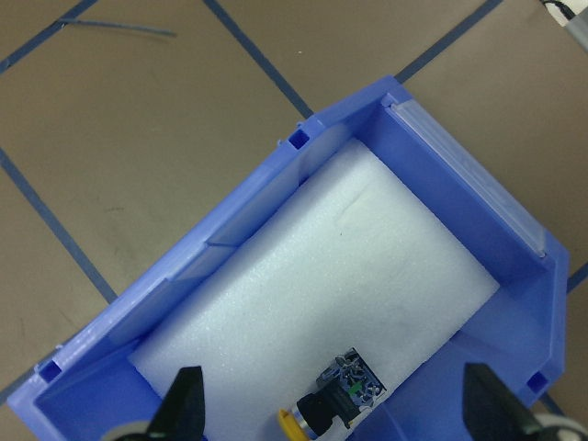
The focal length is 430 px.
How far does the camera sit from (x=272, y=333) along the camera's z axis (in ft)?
1.12

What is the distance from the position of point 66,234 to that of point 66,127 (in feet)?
0.32

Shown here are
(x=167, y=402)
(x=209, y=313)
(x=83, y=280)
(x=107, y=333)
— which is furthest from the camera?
(x=83, y=280)

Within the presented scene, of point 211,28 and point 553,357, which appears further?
point 211,28

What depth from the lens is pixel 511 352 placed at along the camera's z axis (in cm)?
26.8

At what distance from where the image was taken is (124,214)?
14.84 inches

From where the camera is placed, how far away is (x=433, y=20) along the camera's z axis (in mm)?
395

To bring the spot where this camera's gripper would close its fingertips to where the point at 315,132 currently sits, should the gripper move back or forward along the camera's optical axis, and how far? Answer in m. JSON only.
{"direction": "forward", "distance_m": 0.084}

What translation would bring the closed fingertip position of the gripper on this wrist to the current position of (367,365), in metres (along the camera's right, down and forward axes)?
(0.044, 0.057, 0.181)

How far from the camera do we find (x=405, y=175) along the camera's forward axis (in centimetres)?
34.9

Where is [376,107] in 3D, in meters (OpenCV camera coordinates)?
(0.061, -0.088, 0.325)

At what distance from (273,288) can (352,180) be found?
0.359 feet

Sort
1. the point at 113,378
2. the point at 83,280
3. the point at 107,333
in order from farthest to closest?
the point at 83,280
the point at 113,378
the point at 107,333

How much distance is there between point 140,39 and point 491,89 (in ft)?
1.07

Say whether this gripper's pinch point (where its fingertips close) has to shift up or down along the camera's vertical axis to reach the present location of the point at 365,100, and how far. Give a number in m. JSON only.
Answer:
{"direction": "up", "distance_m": 0.141}

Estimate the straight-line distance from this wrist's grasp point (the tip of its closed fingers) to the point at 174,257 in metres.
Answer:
0.12

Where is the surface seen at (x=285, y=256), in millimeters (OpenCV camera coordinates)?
(-9, 28, 346)

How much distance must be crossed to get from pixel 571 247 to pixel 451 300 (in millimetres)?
133

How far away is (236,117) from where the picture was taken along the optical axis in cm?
38.5

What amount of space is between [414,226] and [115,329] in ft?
0.77

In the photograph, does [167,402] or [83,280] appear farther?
[83,280]

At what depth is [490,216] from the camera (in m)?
0.32

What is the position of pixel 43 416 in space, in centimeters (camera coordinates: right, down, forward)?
(-13.7, 10.5, 22.9)

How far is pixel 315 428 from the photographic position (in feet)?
1.01

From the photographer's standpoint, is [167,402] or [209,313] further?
[209,313]

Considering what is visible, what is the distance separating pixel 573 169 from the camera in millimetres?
387

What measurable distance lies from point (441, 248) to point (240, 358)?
7.32 inches
